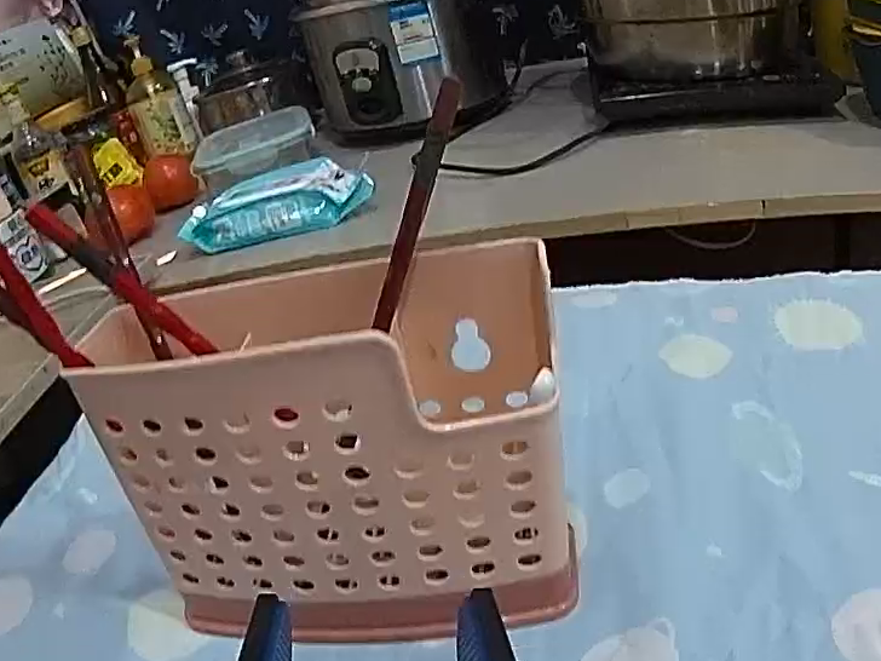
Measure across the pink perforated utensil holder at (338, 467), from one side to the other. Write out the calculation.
Real size ≈ 16.1 cm
Edges: (299, 271), (352, 641)
Size in pixels = √((352 - 299)² + (641 - 271)²) = 374 px
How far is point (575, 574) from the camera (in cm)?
31.6
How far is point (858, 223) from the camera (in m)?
0.560
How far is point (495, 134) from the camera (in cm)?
81.9
